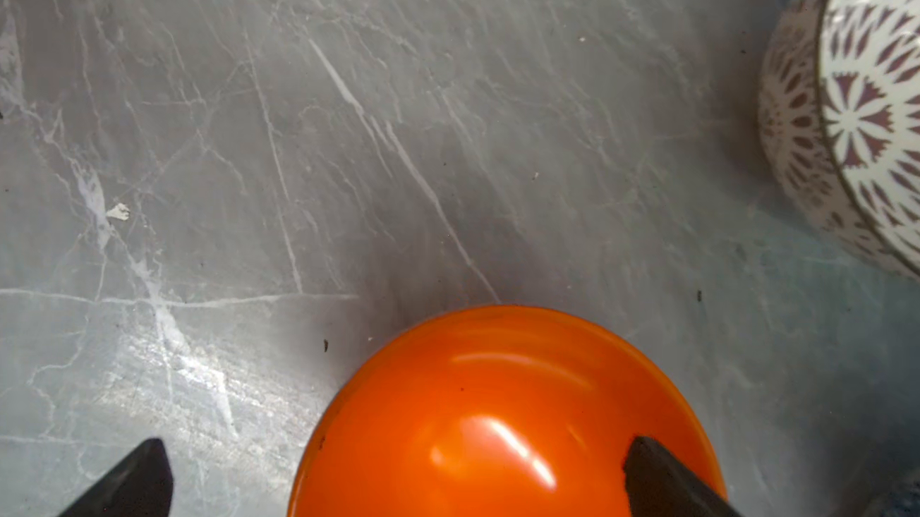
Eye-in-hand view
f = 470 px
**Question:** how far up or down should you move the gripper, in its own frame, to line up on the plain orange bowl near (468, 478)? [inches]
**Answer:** down: 2.1

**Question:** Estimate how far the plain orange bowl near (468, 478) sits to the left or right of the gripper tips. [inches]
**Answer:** right: 0.9

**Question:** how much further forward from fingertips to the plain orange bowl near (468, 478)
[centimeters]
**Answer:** 3.3

